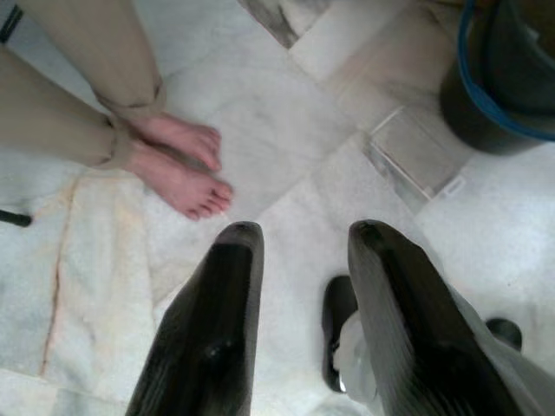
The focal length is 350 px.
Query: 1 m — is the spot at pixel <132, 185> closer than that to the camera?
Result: yes
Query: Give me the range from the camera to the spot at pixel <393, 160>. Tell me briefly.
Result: 0.691 m, roughly.
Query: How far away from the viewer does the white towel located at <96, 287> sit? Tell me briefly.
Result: I'd estimate 0.683 m.
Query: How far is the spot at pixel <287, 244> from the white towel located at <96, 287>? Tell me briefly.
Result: Roughly 0.382 m in a straight line.
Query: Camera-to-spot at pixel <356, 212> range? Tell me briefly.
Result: 0.678 m or so.
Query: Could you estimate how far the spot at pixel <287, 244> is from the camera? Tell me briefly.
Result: 0.675 m from the camera.
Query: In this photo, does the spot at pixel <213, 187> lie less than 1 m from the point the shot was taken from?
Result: yes
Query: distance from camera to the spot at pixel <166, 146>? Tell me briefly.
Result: It's roughly 0.690 m from the lens.
